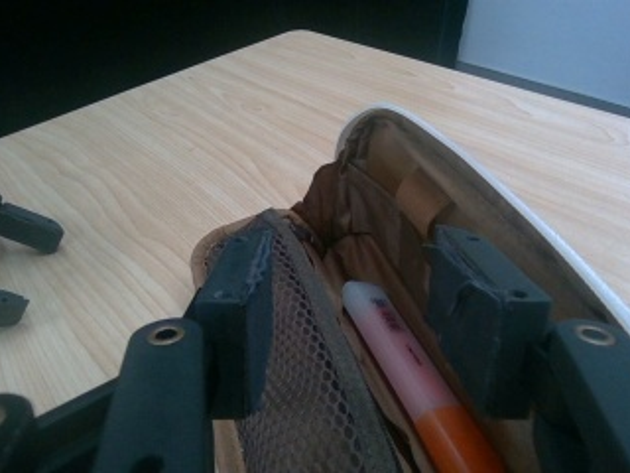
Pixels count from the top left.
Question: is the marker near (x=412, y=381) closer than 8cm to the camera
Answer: no

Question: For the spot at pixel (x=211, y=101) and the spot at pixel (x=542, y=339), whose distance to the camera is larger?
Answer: The spot at pixel (x=211, y=101) lies farther out.

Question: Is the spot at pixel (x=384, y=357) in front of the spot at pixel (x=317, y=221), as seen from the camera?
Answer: yes

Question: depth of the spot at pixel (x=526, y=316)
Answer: About 7.1cm.

